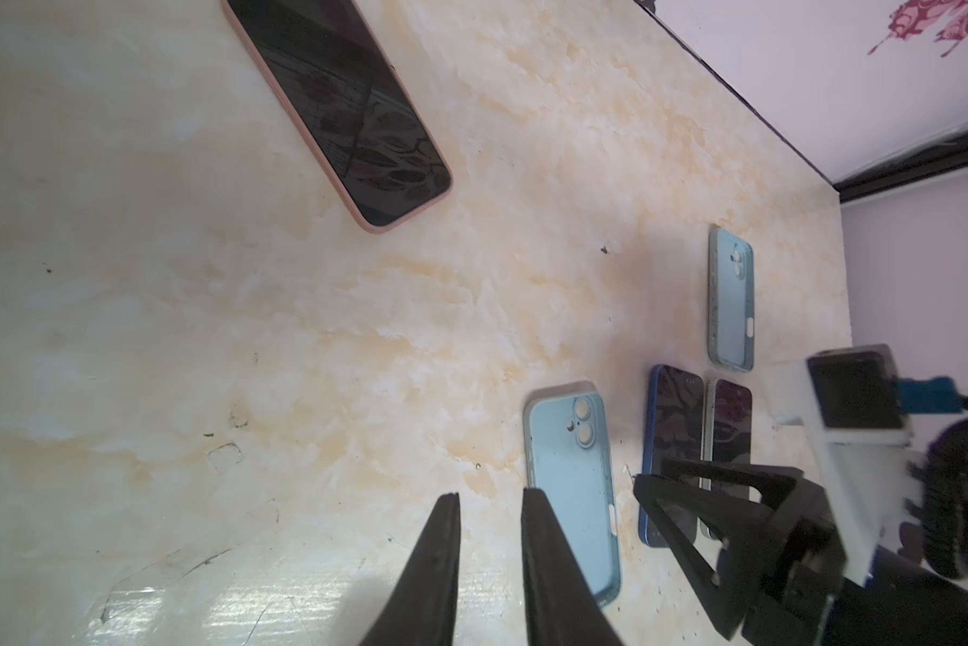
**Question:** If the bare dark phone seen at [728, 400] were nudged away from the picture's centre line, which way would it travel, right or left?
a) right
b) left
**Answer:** a) right

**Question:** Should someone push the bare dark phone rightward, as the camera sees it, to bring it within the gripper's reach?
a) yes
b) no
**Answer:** b) no

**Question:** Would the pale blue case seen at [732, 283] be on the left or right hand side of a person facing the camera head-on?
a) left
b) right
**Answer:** a) left

